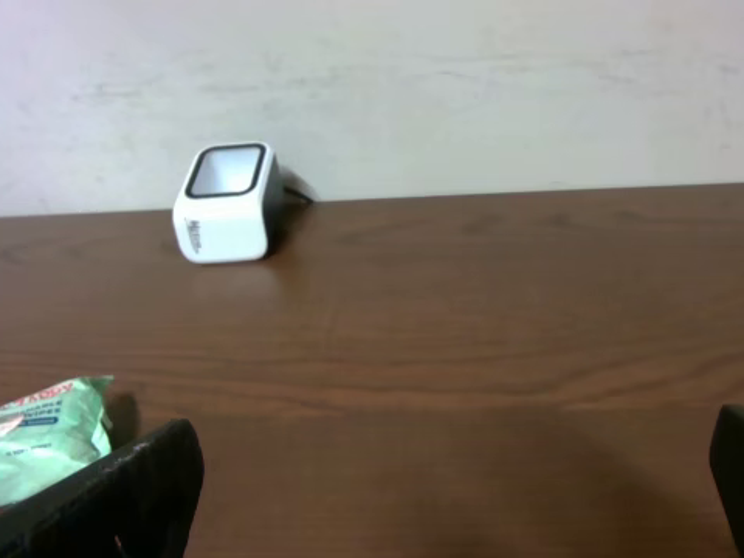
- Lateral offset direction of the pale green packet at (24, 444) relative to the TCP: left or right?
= left
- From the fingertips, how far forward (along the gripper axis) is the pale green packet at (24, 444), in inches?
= 5.4
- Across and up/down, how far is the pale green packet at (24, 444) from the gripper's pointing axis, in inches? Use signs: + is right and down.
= (-9.1, 5.0)
